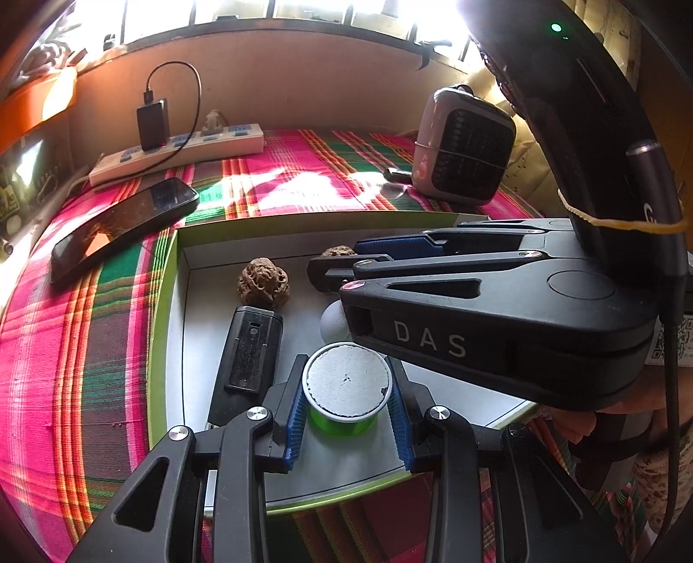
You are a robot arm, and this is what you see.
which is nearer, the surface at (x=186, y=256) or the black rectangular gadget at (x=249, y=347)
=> black rectangular gadget at (x=249, y=347)
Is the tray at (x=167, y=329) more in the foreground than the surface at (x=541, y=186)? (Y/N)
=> Y.
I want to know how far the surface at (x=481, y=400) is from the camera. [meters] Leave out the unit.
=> 0.130
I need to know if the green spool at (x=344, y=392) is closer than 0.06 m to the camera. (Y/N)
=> N.
